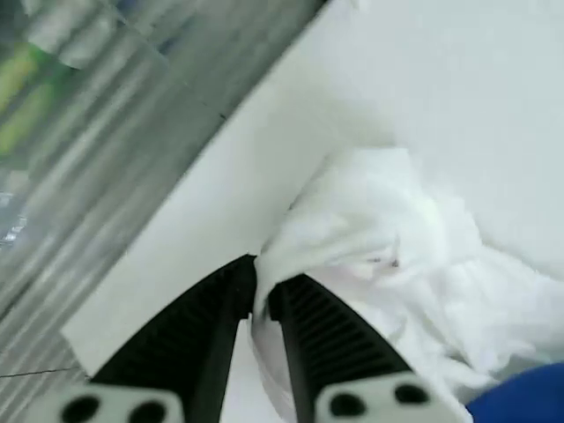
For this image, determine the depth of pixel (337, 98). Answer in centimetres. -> 32.4 cm or so.
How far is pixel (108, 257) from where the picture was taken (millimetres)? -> Approximately 393 mm.
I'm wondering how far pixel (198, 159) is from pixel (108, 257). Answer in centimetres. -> approx 13.6 cm
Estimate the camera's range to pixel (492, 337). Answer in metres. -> It's 0.240 m away.
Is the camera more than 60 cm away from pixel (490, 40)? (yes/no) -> no
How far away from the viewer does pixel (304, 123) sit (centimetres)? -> Its depth is about 32.9 cm.
